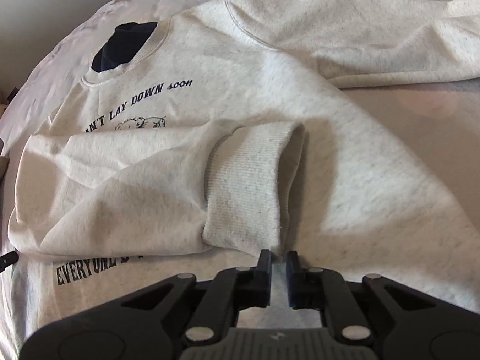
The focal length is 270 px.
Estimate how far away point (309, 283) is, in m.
0.096
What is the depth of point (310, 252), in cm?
14.9
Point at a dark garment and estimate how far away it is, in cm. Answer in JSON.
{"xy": [124, 47], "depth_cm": 31.2}
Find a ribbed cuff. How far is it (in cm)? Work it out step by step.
Pixel: (244, 185)
Opposite edges: (206, 175), (289, 192)
Span in the image = sqrt((289 - 206)^2 + (192 - 175)^2) = 85 px
Real span ≈ 5.1 cm
Depth = focal length * real span / span in the image = 270 * 5.1 / 85 = 16.2 cm
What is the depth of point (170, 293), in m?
0.075
